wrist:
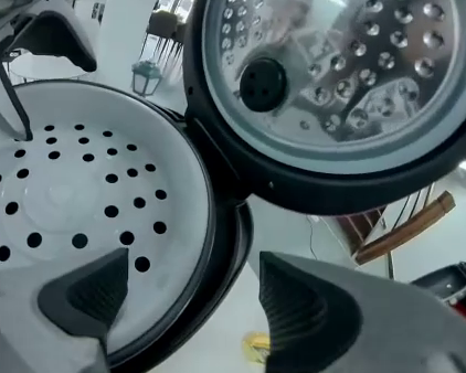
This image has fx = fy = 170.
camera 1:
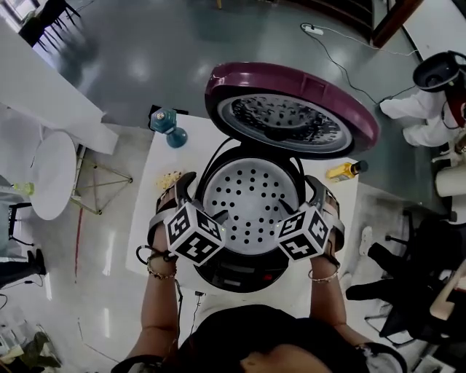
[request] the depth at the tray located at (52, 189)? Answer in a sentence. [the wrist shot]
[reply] The tray located at (52, 189) sits about 0.079 m away.
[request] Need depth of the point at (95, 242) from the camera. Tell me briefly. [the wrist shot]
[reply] About 0.087 m from the camera.
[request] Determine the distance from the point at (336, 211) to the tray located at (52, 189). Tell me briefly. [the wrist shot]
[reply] 0.199 m or so.
